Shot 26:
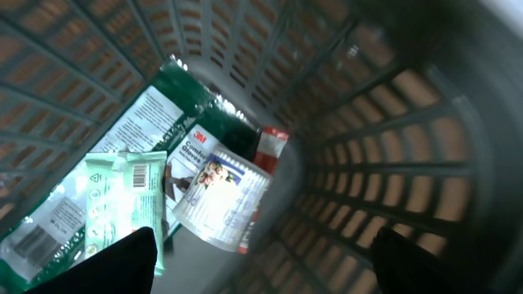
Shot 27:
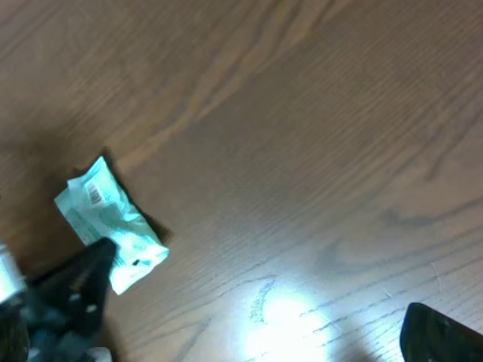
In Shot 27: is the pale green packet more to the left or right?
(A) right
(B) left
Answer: (B) left
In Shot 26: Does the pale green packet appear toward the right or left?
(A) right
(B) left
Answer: (B) left
